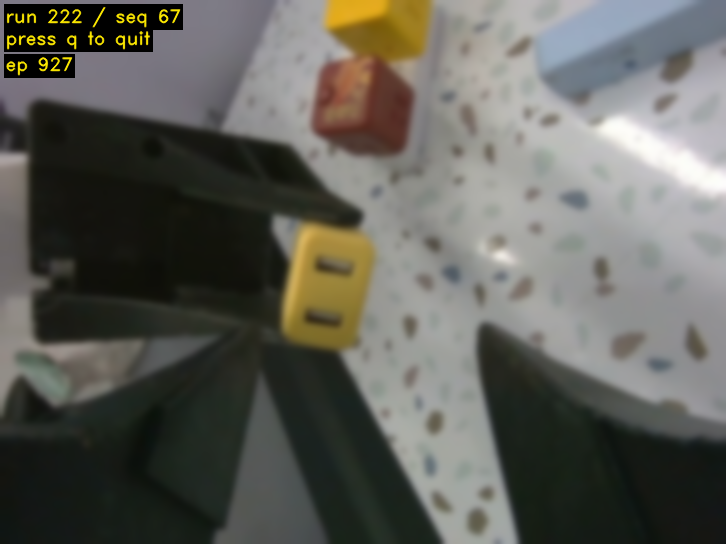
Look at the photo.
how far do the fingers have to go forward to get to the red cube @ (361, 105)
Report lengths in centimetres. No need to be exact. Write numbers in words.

Twenty-one centimetres

